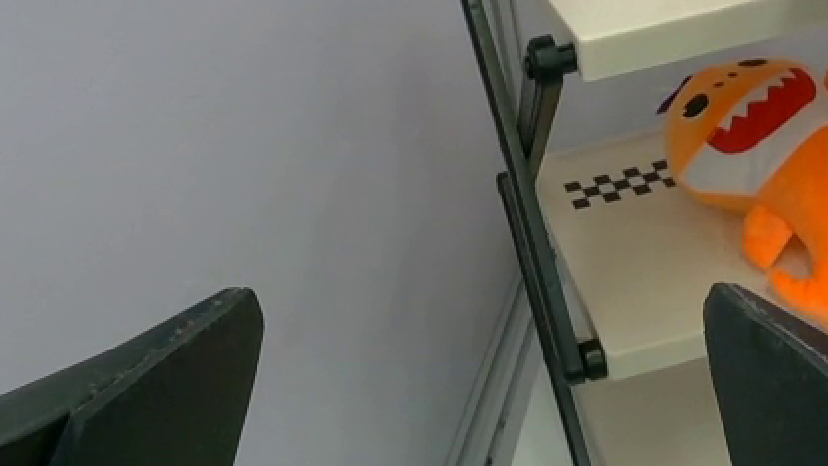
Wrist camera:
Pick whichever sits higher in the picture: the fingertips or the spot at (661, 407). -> the fingertips
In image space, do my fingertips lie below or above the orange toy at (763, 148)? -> below
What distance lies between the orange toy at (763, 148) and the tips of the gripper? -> 39.7 cm
